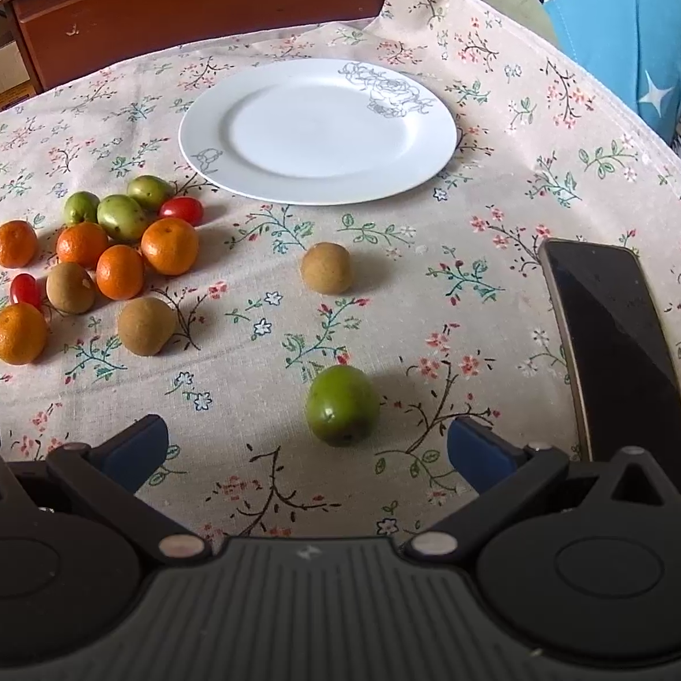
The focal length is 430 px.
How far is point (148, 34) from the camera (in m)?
0.371
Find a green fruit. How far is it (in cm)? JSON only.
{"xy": [343, 403], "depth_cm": 16.2}
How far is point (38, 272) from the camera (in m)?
0.246
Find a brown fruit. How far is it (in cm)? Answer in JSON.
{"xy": [70, 288], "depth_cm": 20.7}
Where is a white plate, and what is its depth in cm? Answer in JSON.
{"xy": [308, 129], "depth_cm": 30.1}
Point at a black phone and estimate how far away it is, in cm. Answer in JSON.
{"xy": [619, 361], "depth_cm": 18.2}
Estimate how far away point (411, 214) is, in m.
0.254
